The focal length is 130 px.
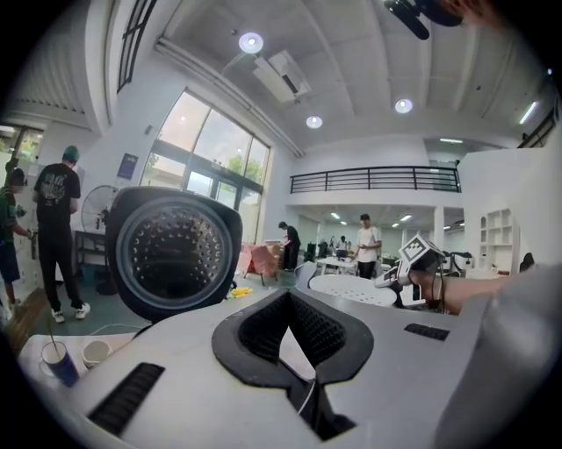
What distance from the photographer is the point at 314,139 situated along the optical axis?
4.948 meters

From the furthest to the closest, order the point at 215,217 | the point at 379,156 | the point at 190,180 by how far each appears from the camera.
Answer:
the point at 379,156
the point at 190,180
the point at 215,217

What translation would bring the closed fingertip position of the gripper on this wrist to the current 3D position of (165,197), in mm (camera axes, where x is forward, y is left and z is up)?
(68, 212, 98)

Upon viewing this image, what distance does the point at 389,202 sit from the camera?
3373mm

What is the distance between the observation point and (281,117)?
439.0cm

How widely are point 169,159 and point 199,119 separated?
1.360 metres

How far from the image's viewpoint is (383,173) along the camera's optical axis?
3.554 meters

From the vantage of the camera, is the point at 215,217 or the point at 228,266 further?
the point at 228,266

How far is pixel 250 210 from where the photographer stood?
4356 millimetres

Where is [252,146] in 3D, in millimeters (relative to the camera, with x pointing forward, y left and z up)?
(4147, 1154, 2662)

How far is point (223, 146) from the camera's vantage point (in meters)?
3.270

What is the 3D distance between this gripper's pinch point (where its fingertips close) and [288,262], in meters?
4.225

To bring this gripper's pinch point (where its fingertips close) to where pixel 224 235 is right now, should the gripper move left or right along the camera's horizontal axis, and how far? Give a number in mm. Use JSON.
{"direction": "left", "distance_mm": 143}

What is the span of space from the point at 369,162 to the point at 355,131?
1.398 metres

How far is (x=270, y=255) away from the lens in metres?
2.739

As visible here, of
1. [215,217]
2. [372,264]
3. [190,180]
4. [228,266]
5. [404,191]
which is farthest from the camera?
[404,191]

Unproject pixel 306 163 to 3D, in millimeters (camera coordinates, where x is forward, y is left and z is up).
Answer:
(5257, -879, 2530)

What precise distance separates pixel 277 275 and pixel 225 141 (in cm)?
402.7

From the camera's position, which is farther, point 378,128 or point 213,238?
point 378,128

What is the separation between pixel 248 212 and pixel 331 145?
415.1cm

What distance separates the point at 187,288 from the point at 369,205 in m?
4.750

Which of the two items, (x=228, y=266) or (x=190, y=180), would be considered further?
(x=190, y=180)

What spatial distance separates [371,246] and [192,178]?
160.36 inches

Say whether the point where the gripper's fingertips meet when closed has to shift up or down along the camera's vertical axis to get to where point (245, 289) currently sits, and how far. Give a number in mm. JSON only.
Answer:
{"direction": "down", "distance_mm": 233}

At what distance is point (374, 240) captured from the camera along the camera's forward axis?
6.923ft

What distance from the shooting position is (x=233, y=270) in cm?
29.5

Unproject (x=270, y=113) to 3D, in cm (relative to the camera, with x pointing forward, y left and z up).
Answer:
(392.0, 53.4, 393.4)
